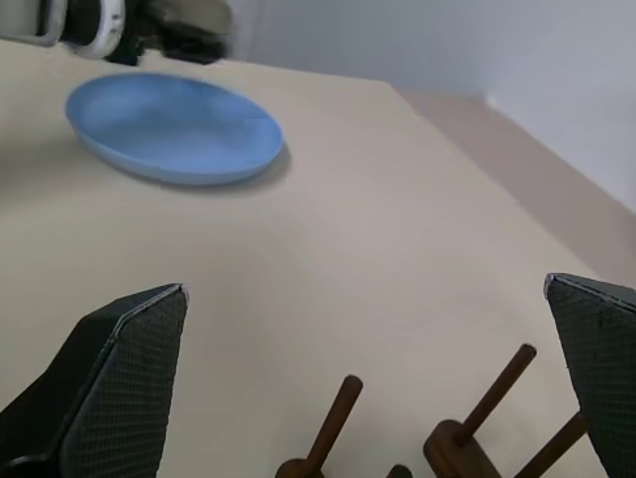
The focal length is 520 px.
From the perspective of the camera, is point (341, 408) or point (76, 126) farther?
point (76, 126)

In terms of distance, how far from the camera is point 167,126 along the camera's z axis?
472mm

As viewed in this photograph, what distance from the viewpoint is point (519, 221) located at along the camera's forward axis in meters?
0.542

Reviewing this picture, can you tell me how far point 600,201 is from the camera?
65.4 centimetres

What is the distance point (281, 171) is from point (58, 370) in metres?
0.429

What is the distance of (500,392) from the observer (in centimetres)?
24.4

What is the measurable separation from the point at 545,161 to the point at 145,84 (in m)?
0.528

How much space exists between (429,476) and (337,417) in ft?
0.338

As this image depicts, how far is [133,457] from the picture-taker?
0.073 meters

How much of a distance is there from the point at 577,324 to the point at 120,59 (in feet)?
1.301

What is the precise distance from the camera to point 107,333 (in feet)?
0.229

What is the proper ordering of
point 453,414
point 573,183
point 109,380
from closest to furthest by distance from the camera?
point 109,380
point 453,414
point 573,183

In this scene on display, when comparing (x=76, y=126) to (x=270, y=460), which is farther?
(x=76, y=126)

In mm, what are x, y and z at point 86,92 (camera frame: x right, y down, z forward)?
(-203, -129, 458)

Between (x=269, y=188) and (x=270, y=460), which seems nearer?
(x=270, y=460)

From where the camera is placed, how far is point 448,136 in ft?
2.255

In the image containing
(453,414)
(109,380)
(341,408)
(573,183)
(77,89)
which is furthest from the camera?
(573,183)

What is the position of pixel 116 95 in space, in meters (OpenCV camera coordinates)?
(-0.186, -0.132, 0.481)

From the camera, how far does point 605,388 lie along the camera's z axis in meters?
0.081

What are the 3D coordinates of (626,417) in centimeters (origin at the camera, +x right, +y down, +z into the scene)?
(4.6, 2.7, 7.5)

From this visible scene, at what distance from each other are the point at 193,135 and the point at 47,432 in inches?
17.32

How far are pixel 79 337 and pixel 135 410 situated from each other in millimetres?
14

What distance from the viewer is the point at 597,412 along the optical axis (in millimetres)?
84
